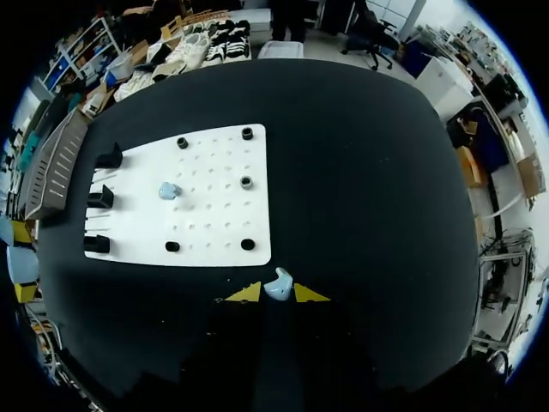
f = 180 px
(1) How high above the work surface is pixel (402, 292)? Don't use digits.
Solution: Zero millimetres
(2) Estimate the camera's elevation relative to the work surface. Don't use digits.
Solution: One hundred eighty millimetres
